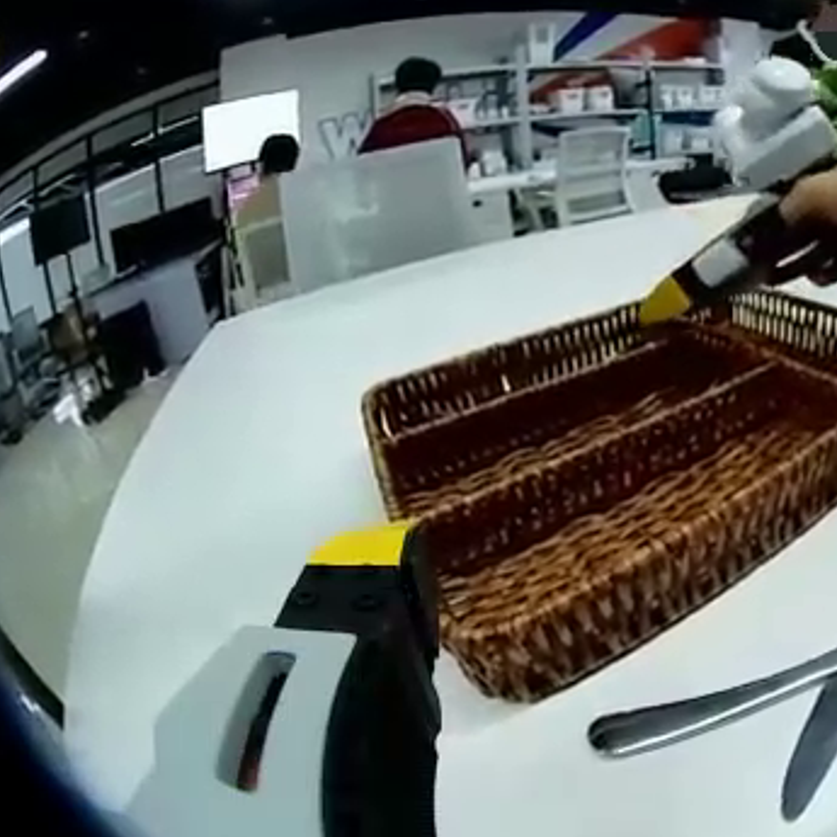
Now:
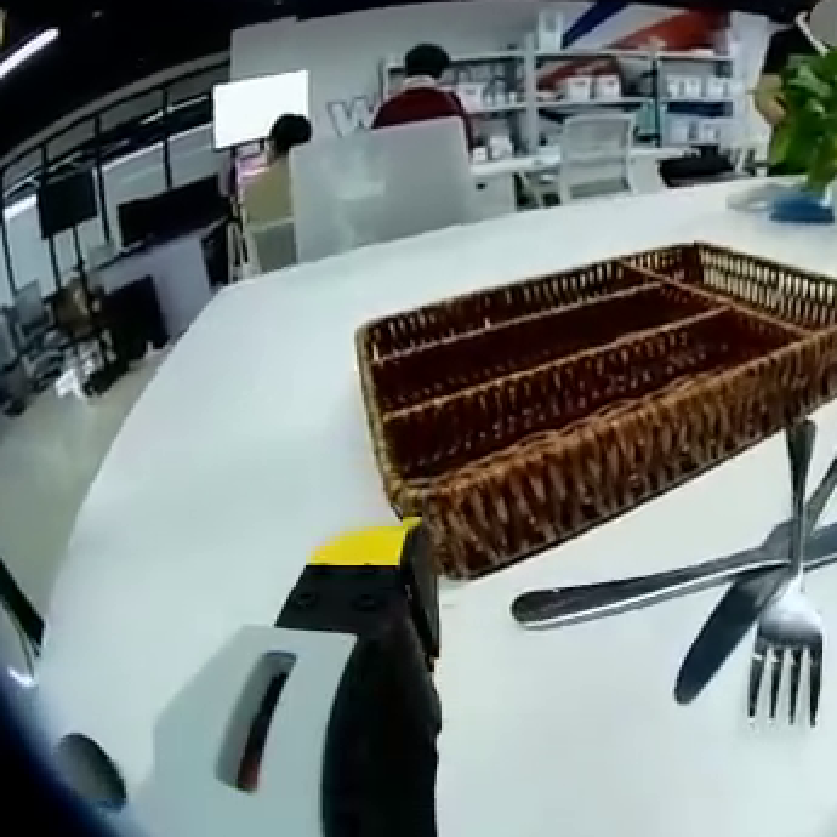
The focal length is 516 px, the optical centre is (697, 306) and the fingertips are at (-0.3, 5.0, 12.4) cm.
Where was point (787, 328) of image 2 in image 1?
out of view
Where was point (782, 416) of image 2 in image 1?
out of view
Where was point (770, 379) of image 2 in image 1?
out of view
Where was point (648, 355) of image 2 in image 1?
[695, 421]
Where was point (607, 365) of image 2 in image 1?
[653, 438]
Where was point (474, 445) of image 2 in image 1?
[512, 537]
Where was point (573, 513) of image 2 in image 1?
[641, 621]
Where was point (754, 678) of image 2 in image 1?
out of view
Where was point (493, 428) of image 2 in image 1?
[531, 513]
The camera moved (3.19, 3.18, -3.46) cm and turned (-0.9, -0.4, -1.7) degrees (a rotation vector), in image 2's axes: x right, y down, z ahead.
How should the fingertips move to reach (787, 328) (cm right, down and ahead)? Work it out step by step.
Same point in image 1: out of view, so can't triangulate
Depth ≈ 33.4 cm
Right of the camera = (x − centre x) × depth / focal length = (787 − 697) × 33.4 / 516 = 5.8 cm
Down from the camera = (y − centre y) × depth / focal length = (328 − 306) × 33.4 / 516 = 1.4 cm
Offset = (right, down, depth) − fingertips = (5.8, 1.4, 33.4) − (-0.3, 5.0, 12.4) = (6.1, -3.6, 21.0) cm
Is that point where the fingertips would close? no
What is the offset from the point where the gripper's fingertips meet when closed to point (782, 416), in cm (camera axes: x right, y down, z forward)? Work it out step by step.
Same point in image 1: out of view, so can't triangulate
Depth ≈ 30.4 cm
Right of the camera ≈ 5.1 cm
Down from the camera ≈ 6.6 cm
Offset = (right, down, depth) − fingertips = (5.1, 6.6, 30.4) − (-0.3, 5.0, 12.4) = (5.4, 1.6, 18.0) cm
Is that point where the fingertips would close? no
